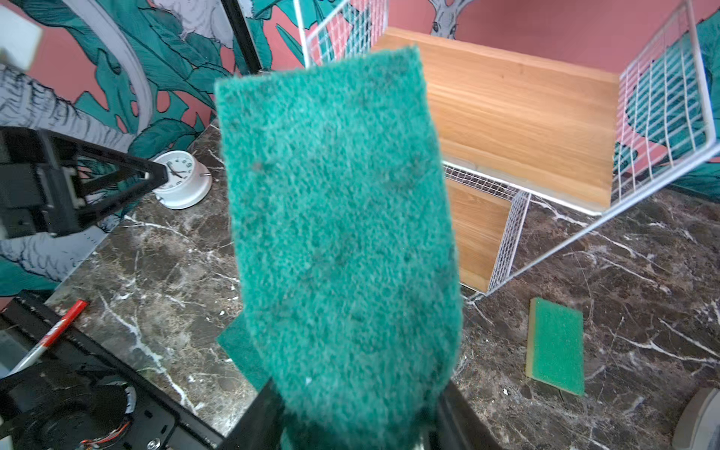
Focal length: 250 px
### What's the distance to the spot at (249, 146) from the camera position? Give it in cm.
~7.5 centimeters

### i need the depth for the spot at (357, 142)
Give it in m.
~0.076 meters

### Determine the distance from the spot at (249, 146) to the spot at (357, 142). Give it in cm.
~3.2 centimeters

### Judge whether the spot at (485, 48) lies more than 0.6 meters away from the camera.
No

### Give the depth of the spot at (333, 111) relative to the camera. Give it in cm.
~7.6 centimeters

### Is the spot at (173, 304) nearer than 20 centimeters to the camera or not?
No

